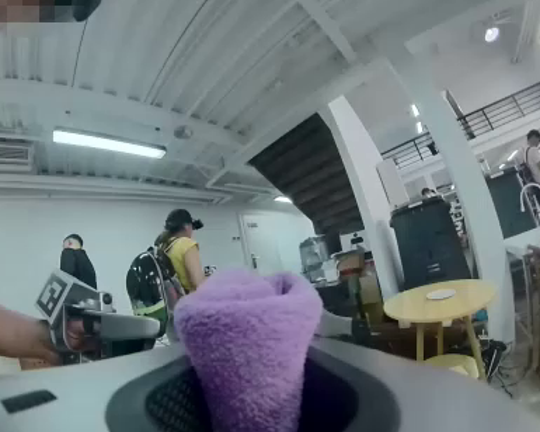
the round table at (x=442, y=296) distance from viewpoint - 0.88 meters
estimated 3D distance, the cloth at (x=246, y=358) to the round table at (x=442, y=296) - 1.25 meters
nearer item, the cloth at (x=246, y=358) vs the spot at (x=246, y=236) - the cloth at (x=246, y=358)
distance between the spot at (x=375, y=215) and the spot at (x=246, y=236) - 2.95 meters
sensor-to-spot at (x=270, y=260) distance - 4.76 meters
